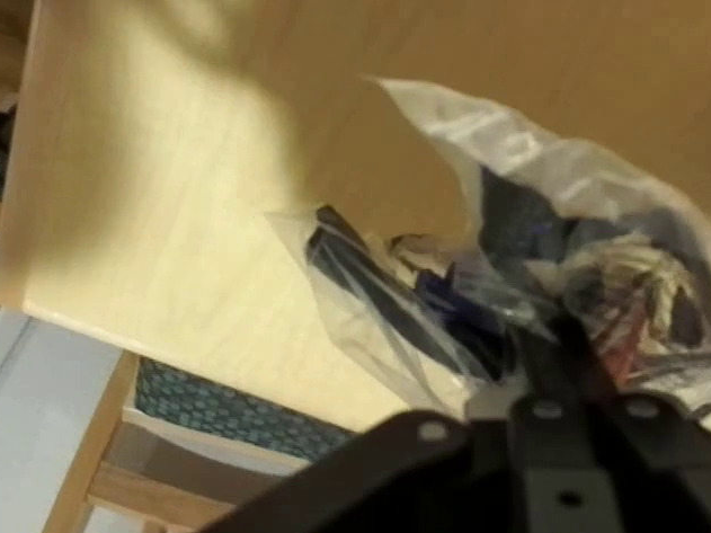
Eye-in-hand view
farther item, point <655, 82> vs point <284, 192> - point <284, 192>
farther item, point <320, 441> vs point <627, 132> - point <320, 441>
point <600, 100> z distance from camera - 37.1 centimetres
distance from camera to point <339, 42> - 37.0 centimetres
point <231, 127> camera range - 40.9 centimetres
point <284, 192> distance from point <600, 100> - 16.3 centimetres
